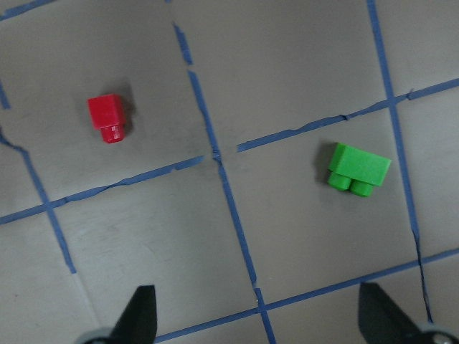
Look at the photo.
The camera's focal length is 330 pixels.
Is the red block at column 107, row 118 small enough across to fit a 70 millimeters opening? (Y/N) Y
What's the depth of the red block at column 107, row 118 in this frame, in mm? About 400 millimeters
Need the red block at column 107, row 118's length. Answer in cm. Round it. About 6 centimeters
